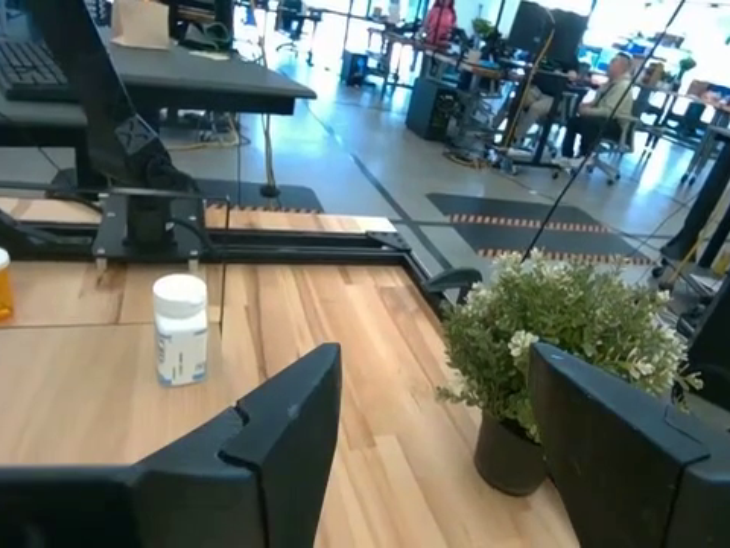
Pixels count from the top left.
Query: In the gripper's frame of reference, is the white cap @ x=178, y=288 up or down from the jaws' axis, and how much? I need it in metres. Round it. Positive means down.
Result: 0.09
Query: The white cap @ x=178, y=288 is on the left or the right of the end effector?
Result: left
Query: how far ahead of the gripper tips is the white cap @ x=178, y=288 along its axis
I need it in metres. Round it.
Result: 0.27
